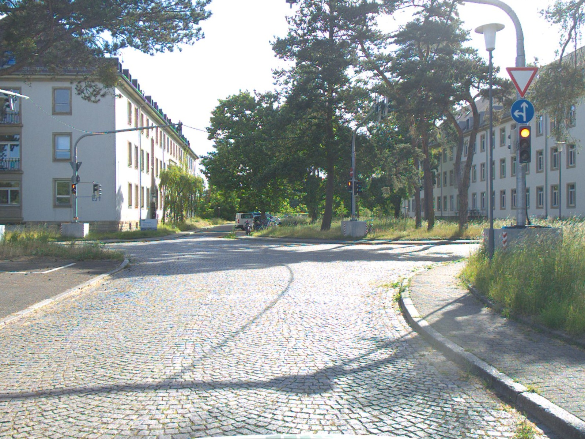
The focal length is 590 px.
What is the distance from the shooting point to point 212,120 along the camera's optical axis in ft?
180

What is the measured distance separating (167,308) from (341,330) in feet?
10.6

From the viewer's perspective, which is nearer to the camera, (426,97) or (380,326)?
(380,326)

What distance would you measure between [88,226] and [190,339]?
109 feet

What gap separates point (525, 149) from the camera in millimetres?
63559

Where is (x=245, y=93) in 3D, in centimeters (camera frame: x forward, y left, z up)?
(5689, 454, 1164)

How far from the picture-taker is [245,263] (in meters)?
18.6

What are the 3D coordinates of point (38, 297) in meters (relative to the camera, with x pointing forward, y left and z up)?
(11.53, 4.99, -1.45)

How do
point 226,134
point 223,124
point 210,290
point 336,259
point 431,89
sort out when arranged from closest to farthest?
point 210,290 < point 336,259 < point 431,89 < point 223,124 < point 226,134

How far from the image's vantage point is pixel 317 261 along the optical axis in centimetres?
1980

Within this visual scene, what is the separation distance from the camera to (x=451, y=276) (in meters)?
14.5

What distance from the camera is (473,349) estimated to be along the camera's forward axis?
6.62 meters

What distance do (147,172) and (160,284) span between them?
4868cm

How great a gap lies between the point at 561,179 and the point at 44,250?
50215mm

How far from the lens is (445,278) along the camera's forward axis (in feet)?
45.5

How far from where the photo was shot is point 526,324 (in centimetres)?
789

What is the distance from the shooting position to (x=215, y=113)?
2314 inches

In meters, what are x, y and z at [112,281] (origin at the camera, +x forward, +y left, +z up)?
(14.70, 4.51, -1.48)

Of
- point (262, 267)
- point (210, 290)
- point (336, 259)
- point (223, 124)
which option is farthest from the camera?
point (223, 124)

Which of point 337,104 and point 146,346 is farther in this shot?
point 337,104

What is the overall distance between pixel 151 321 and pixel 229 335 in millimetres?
1755

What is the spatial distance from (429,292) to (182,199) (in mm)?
56572

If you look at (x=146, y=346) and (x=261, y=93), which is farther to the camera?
(x=261, y=93)
